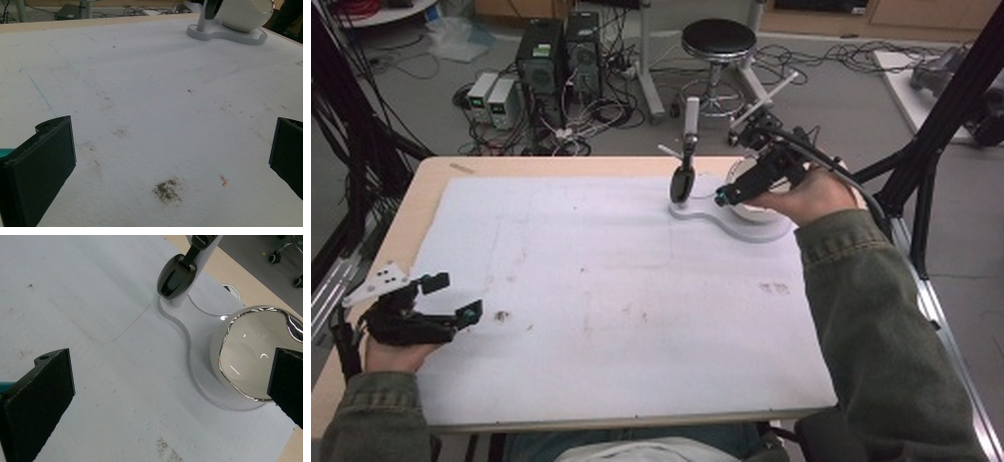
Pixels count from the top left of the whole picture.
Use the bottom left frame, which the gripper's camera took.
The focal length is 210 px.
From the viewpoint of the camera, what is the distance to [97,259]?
14.30 inches

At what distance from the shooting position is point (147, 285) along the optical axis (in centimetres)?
36.4

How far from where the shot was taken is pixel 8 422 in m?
0.06

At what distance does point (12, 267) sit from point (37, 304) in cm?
8.0

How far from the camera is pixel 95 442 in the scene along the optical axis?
0.29 m

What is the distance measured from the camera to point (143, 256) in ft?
1.24

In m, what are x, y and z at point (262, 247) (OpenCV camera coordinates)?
(0.682, -0.619, 1.263)

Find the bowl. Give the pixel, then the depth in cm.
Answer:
[255,352], 34.8 cm

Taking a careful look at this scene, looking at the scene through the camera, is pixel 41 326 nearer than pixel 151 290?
Yes

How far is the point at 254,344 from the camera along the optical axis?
0.35 m

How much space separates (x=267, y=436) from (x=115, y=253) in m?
0.41

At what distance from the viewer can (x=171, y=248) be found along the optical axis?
0.39 meters

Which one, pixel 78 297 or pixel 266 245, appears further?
pixel 266 245

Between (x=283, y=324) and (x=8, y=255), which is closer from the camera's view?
(x=283, y=324)

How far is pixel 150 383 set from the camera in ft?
1.08

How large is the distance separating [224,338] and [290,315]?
3.55 inches

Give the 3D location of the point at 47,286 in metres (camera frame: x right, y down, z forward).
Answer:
(-0.173, -0.103, 0.337)

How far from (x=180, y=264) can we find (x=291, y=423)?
12.64 inches
